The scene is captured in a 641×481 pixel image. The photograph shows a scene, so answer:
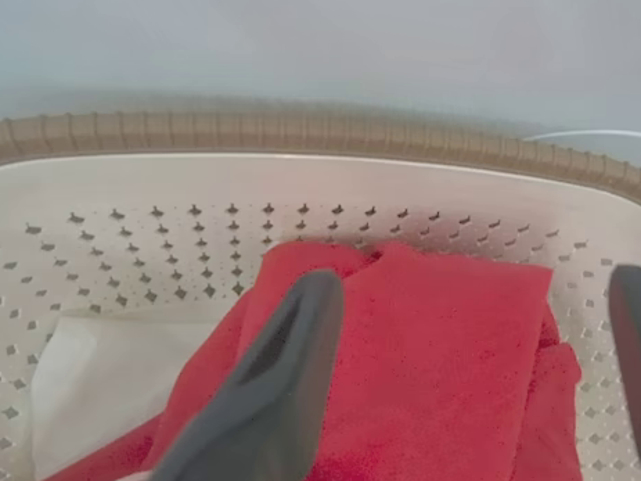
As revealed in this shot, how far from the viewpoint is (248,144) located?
22.1 centimetres

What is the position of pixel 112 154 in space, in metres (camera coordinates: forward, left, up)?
(0.219, 0.061, 0.026)

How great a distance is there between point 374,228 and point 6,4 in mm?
131

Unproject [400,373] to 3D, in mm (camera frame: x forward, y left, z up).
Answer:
(204, -24, -40)

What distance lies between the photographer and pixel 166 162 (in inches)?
8.79

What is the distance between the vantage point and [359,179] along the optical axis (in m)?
0.228

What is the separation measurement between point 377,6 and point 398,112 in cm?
6.0

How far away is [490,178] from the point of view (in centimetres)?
21.8

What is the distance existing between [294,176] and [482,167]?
62 mm

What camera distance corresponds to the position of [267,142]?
8.67 inches

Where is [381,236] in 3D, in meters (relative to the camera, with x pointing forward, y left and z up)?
(0.251, -0.022, 0.001)

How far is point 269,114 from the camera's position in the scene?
0.220m

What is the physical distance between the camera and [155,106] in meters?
0.217

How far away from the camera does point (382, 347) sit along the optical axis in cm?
20.8

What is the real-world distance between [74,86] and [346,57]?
79 mm

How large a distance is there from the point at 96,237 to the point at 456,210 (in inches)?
4.89

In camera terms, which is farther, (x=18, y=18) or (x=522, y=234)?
(x=522, y=234)

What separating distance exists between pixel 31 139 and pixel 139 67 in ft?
0.143

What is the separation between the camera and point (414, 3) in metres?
0.160
